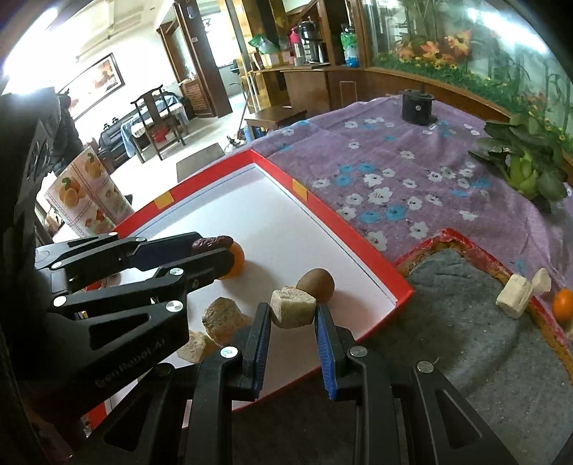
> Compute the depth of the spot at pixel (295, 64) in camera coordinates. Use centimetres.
Measured from the camera, the spot at pixel (295, 64) is 110.8 cm away.
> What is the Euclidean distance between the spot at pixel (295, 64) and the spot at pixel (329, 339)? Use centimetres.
The vector from the spot at pixel (295, 64) to the spot at pixel (329, 339) has a length of 169.6 cm.
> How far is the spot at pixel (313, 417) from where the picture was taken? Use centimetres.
Along the camera's viewing axis, the spot at pixel (313, 417) is 10.4 cm out.
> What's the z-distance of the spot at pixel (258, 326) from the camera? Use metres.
The estimated depth of the spot at pixel (258, 326) from the camera is 0.094 m.
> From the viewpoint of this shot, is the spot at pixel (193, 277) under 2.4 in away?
No.
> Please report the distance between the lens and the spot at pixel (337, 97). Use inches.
The estimated depth of the spot at pixel (337, 97) from the camera is 43.8 in.
